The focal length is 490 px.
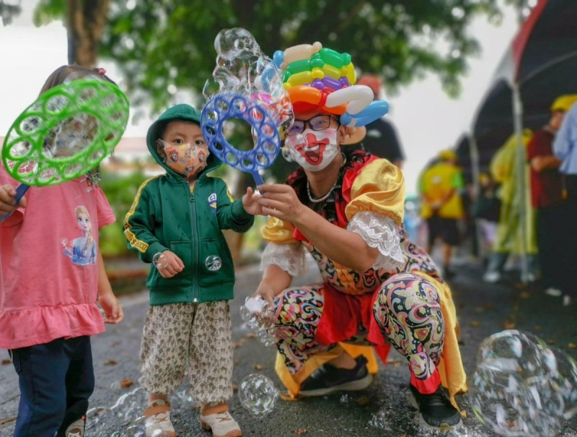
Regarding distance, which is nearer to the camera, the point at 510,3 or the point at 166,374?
the point at 166,374

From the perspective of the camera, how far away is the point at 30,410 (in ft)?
5.42

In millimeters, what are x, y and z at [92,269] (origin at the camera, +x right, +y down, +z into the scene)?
(-757, 195, 1877)

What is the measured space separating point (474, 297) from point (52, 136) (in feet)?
15.9

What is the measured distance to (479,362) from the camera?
1.97m

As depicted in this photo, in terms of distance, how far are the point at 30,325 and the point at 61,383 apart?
240 mm

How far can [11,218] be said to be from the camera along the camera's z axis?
5.66 ft

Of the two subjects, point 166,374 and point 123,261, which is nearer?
point 166,374

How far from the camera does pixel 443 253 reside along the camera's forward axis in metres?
7.19

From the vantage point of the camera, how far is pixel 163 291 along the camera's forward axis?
2049 mm

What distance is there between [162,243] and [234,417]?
35.4 inches

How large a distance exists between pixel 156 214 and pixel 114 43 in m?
7.63

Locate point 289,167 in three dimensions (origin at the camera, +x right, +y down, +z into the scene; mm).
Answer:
(13, -634, 6008)

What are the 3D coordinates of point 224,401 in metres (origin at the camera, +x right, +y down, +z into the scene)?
(-0.28, 0.80, 2.12)

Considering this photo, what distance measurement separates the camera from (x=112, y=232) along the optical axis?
30.1 ft

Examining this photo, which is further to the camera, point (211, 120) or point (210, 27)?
point (210, 27)

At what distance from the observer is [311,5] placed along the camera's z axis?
7.66m

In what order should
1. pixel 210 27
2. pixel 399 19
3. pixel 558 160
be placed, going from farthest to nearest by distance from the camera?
pixel 399 19 → pixel 210 27 → pixel 558 160

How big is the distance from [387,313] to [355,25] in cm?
748

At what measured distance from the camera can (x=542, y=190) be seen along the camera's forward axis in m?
4.74

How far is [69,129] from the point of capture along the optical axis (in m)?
1.60

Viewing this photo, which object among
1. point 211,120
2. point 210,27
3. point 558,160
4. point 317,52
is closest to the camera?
point 211,120

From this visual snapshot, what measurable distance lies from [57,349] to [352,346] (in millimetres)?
1498
